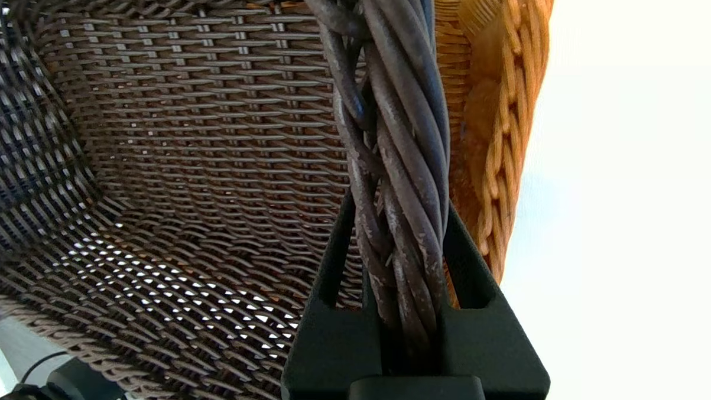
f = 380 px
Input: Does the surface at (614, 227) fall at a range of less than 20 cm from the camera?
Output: Nope
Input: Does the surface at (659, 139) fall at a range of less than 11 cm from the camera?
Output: Nope
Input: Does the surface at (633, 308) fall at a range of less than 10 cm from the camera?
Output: Nope
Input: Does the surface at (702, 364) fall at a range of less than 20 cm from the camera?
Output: Nope
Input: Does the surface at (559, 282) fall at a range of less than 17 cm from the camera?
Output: Nope
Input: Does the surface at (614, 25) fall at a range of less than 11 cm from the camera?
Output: Nope
